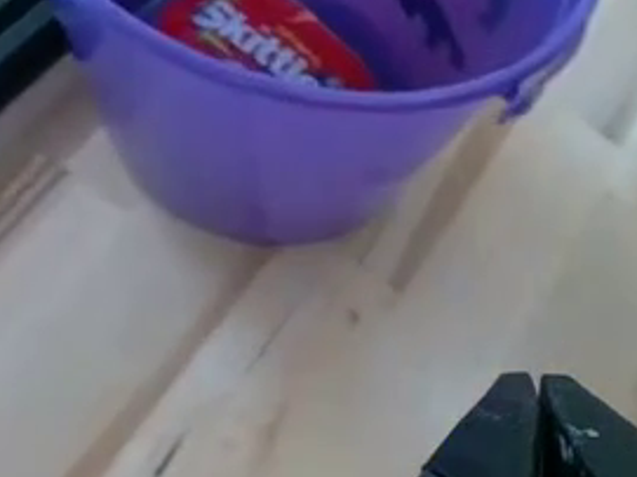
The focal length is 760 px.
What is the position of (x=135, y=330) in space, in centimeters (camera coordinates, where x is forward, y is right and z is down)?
(24.7, -5.4, 2.8)

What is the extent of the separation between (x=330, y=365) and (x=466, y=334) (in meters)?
0.049

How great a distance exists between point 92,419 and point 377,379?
0.086 m

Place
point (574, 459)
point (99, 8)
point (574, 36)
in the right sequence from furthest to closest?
point (574, 36) > point (99, 8) > point (574, 459)

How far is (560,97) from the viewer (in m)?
0.310

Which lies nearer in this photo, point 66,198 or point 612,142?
point 66,198

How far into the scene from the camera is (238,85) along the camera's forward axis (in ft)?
0.508

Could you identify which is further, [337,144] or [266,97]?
[337,144]

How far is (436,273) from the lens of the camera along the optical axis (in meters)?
0.270

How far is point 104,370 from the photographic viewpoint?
0.791 ft

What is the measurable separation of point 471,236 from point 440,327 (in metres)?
0.038

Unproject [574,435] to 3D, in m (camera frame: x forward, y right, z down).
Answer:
(0.077, 0.027, 0.021)

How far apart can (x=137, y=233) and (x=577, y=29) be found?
6.01 inches

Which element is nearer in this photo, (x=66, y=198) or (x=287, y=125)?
(x=287, y=125)

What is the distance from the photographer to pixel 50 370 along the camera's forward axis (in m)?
0.239

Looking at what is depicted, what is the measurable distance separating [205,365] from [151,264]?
0.037 m

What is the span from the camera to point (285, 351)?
25.1cm

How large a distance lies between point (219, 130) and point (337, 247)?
9.8cm

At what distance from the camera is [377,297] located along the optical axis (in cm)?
26.3

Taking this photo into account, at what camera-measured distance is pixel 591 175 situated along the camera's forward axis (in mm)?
297

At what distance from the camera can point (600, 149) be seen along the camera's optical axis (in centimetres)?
30.3

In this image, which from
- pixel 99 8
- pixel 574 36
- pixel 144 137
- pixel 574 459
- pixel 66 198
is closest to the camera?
pixel 574 459

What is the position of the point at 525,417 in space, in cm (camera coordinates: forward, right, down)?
(8.3, 2.3, 2.0)
